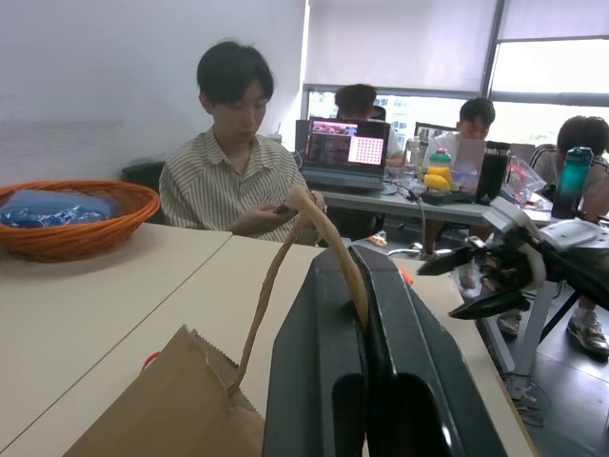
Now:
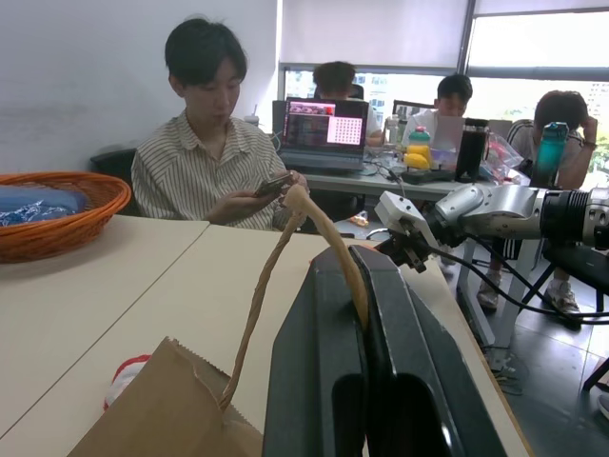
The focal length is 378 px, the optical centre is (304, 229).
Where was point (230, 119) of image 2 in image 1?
[255, 136]
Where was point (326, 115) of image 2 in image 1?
[348, 135]
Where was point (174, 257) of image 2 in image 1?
[197, 266]
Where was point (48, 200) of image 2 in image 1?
[84, 206]
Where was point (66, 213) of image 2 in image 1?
[100, 218]
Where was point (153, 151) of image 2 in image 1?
[181, 164]
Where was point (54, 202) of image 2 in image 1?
[90, 208]
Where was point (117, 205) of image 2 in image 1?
[147, 212]
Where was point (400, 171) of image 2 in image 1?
[419, 192]
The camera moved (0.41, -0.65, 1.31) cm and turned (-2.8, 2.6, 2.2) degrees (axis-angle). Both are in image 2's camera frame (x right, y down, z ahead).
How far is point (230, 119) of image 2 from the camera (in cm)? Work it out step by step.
Match in image 1: (255, 136)
Lens distortion: small
With the camera's turn undone = (255, 136) rotated by (2.8, -2.6, -2.2) degrees = (233, 118)
Shift in x = 233 - 230 = 3 px, too small to triangulate
Estimated depth ≈ 96.2 cm
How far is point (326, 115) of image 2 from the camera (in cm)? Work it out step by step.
Match in image 1: (348, 135)
Lens distortion: small
With the camera's turn undone = (348, 135) rotated by (2.8, -2.6, -2.2) degrees = (327, 114)
Shift in x = 327 - 326 = 1 px, too small to triangulate
Estimated depth ≈ 135.8 cm
